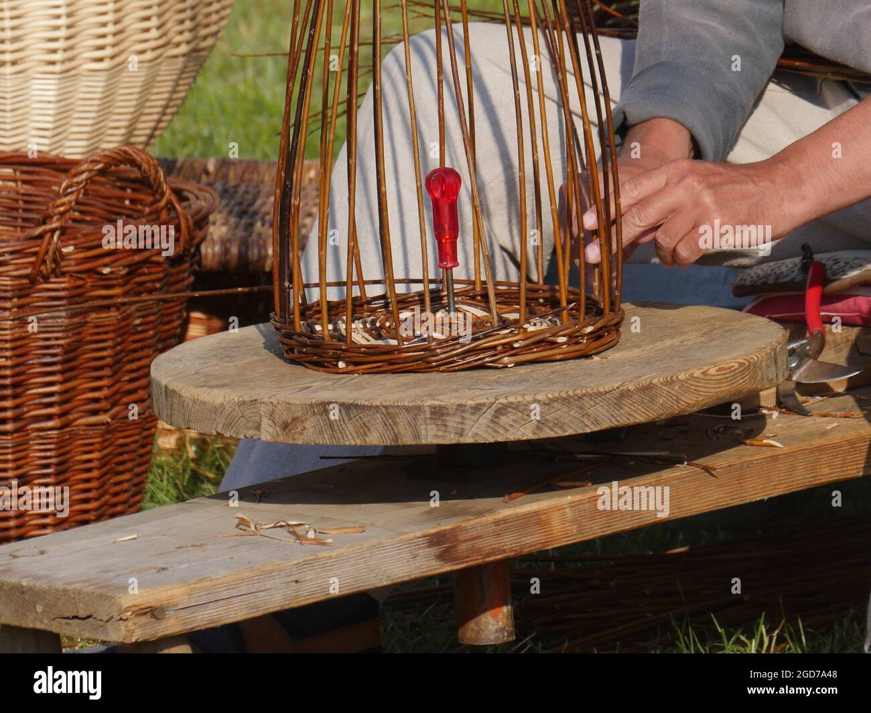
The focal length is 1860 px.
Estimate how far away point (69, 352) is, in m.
2.113
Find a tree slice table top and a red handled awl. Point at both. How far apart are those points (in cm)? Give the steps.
Tree slice table top: at (470, 399), depth ≈ 142.8 cm
Red handled awl: at (445, 222), depth ≈ 152.8 cm
Difference in the image plane ≈ 14.5 cm
Depth difference = 152.8 - 142.8 = 10.0 cm
Distance = √(difference in the image plane² + depth difference²) = √(14.5² + 10.0²) = 17.6 cm
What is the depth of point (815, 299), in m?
1.834
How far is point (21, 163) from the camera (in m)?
2.373
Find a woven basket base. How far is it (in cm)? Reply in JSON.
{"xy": [447, 333], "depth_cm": 158.3}
